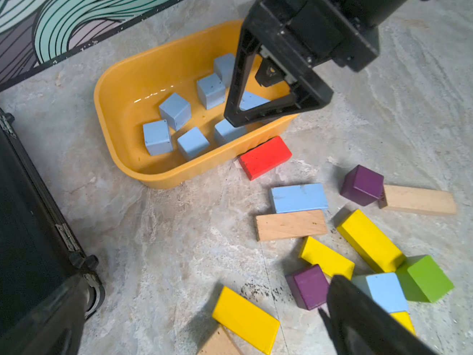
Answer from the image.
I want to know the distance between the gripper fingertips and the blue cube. 8.9 in
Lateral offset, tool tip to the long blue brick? right by 4.2 in
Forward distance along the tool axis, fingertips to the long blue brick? 6.4 in
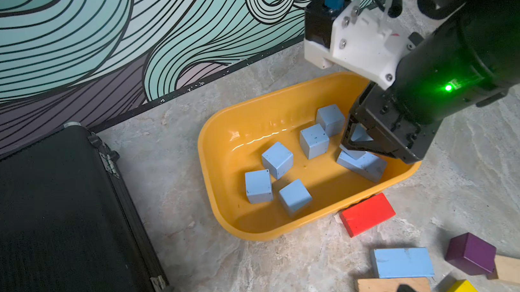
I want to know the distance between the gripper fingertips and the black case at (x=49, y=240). 9.9 in
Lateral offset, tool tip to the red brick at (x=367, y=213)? right by 3.9 in
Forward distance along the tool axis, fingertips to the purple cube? 4.0 in
